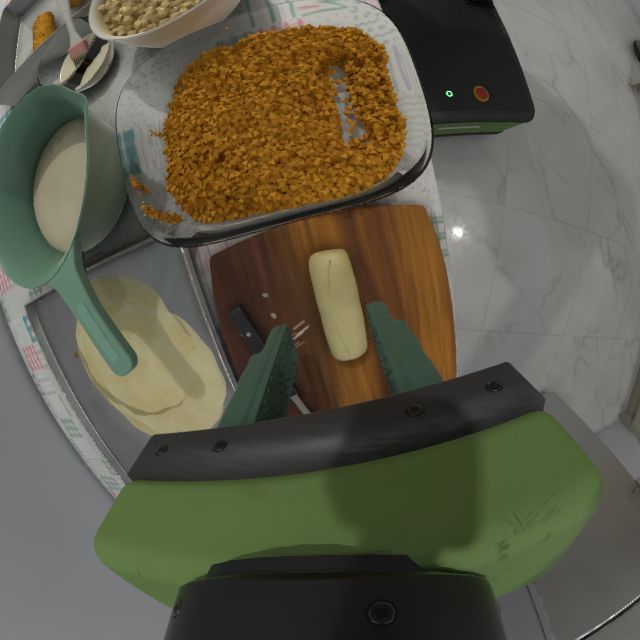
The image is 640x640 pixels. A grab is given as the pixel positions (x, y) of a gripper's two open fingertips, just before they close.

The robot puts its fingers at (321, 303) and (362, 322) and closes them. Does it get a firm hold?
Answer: No

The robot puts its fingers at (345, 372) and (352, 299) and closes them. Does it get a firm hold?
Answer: No

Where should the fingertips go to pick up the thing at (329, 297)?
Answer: [[306, 309], [373, 295]]

